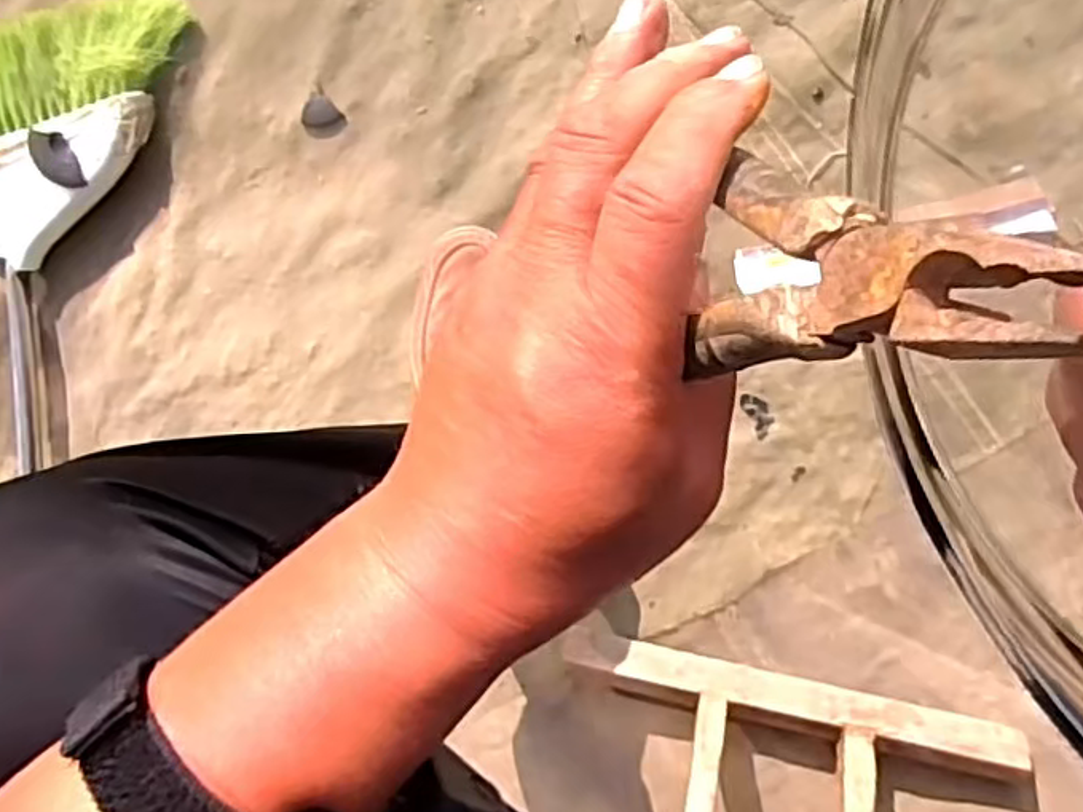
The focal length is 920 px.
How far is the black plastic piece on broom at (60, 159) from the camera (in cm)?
73.3
